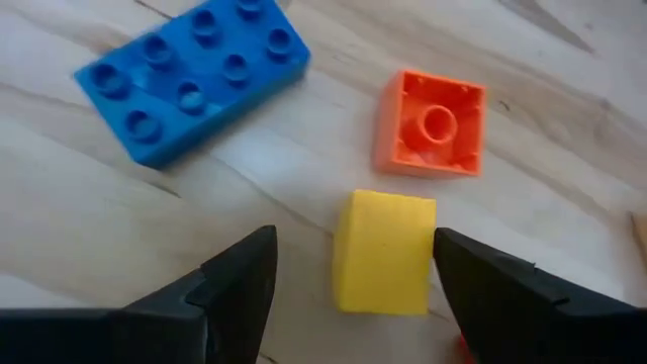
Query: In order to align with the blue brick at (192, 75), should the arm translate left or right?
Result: Left, I think.
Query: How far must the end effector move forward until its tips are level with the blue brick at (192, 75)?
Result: Close to 0.9 cm.
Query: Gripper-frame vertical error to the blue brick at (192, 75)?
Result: Move the gripper 5.2 cm up.
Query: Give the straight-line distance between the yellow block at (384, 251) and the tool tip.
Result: Something like 0.8 cm.
